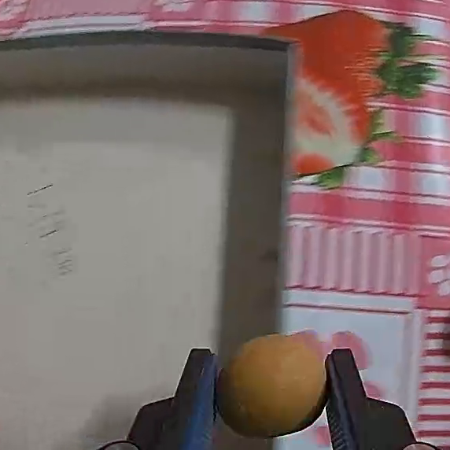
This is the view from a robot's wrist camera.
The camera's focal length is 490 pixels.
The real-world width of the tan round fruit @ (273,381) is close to 2.5 cm.
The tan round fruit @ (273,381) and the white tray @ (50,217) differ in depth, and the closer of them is the tan round fruit.
